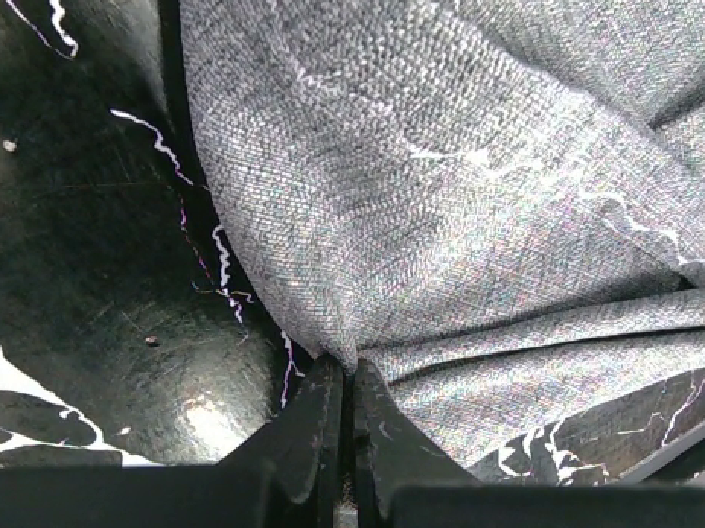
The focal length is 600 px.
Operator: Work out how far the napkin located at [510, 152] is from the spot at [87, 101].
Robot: 8.6 centimetres
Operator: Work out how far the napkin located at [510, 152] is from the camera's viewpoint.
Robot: 13.2 centimetres
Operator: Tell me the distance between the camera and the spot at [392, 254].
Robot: 13.7 centimetres
